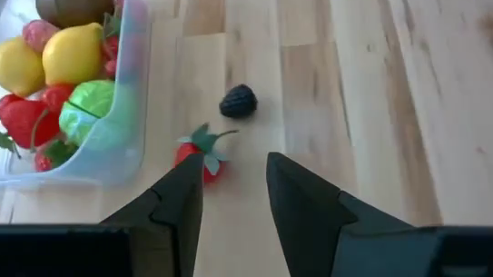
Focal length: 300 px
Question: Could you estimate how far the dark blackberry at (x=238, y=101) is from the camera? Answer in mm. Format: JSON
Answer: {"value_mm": 204}

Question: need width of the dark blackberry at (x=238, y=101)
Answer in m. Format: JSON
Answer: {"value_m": 0.022}

